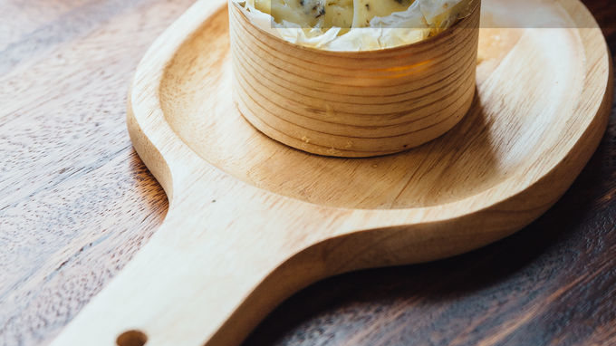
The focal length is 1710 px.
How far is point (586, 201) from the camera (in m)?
0.631
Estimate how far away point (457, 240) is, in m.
0.600
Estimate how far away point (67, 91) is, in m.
0.673
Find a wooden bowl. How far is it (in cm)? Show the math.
Pixel: (354, 87)
Endpoints: (235, 89), (472, 84)
Apparent size = sqrt((472 - 235)^2 + (89 - 84)^2) = 237 px
True size ≈ 8.6 cm
Distance from the camera = focal length * true size / apparent size = 1710 * 8.6 / 237 = 62.1 cm
